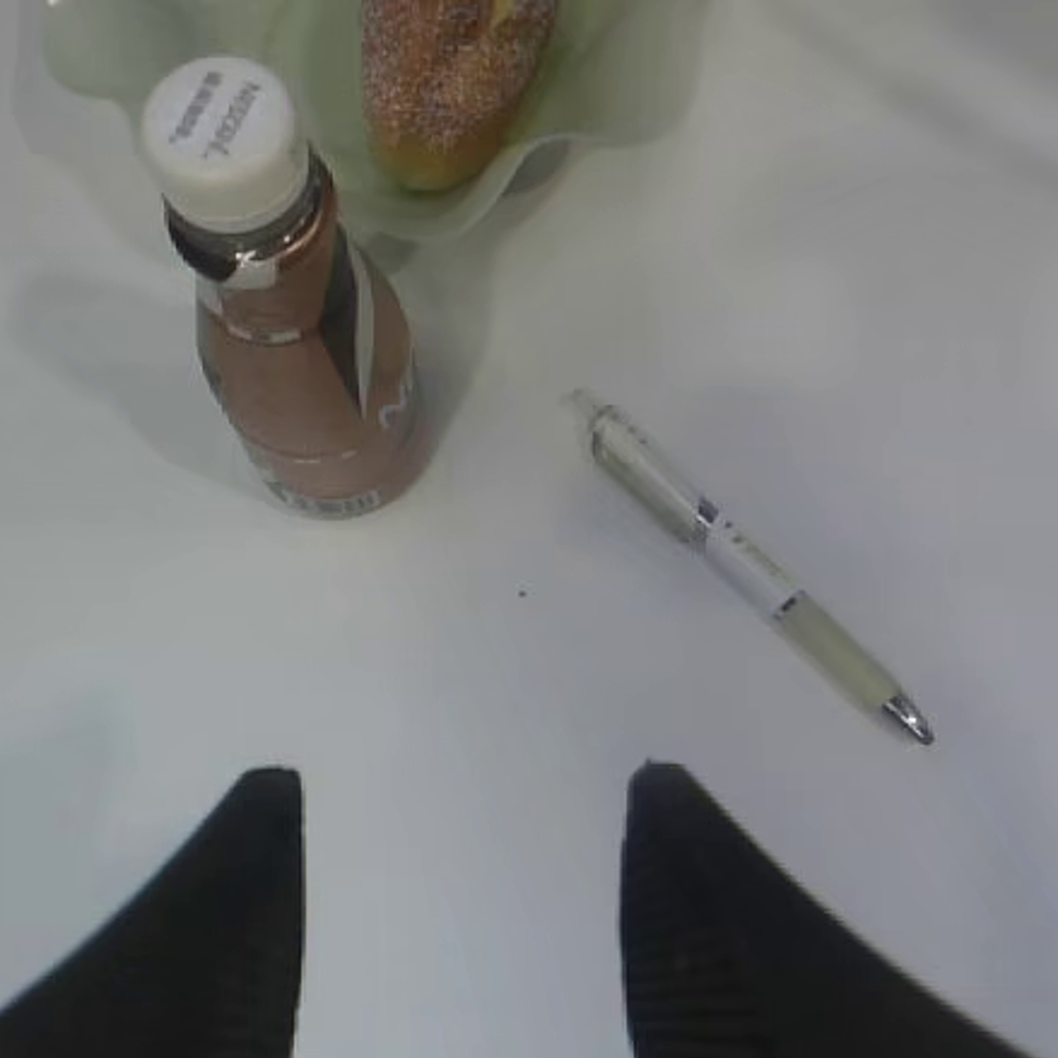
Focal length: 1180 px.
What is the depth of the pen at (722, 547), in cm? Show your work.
Physical size: about 14.8 cm
Opposite edges: (571, 400), (924, 743)
Size in the image = sqrt((924 - 571)^2 + (743 - 400)^2) = 492 px
Depth = focal length * physical size / size in the image = 1180 * 14.8 / 492 = 35.5 cm
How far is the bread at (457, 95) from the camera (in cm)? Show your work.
Physical size: about 5.1 cm
Opposite edges: (365, 95), (524, 95)
Size in the image = 524 - 365 = 159 px
Depth = focal length * physical size / size in the image = 1180 * 5.1 / 159 = 37.8 cm
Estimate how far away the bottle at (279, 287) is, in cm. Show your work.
Physical size: about 4.4 cm
Opposite edges: (198, 328), (357, 249)
Size in the image = sqrt((357 - 198)^2 + (328 - 249)^2) = 178 px
Depth = focal length * physical size / size in the image = 1180 * 4.4 / 178 = 29.2 cm
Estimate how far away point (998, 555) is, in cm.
35.8
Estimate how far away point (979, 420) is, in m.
0.372
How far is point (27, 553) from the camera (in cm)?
38.5
